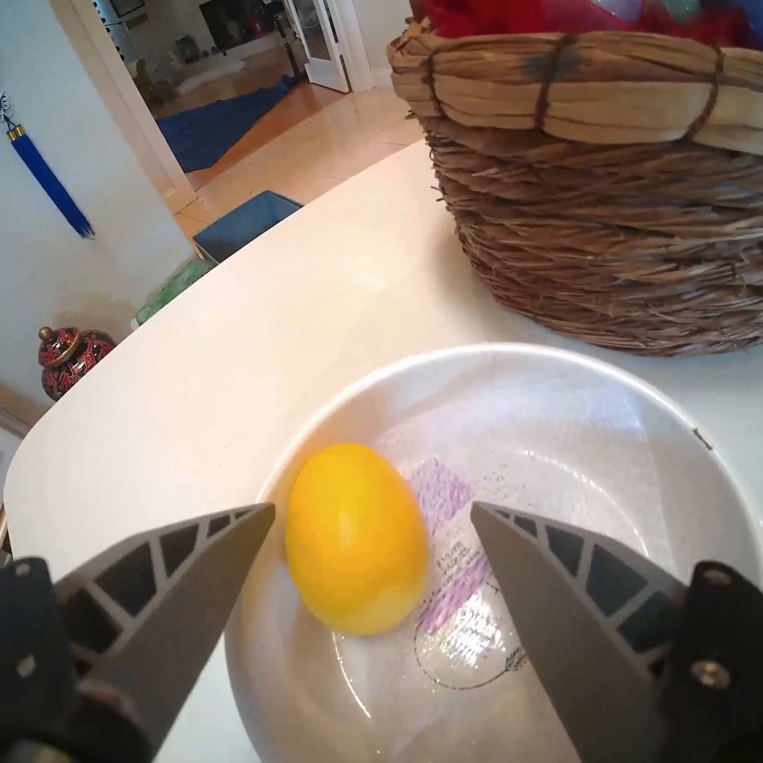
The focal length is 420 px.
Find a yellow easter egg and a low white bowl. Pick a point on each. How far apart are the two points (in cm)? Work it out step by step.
Yellow easter egg: pixel (354, 539), depth ≈ 10.7 cm
Low white bowl: pixel (714, 474), depth ≈ 10.1 cm
Difference in the image plane ≈ 9.9 cm
Depth difference = 10.7 - 10.1 = 0.6 cm
Total distance = sqrt(difference in the image plane^2 + depth difference^2) = sqrt(9.9^2 + 0.6^2) = 9.9 cm
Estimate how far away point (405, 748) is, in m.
0.106
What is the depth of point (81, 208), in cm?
102.1
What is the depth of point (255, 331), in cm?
25.5
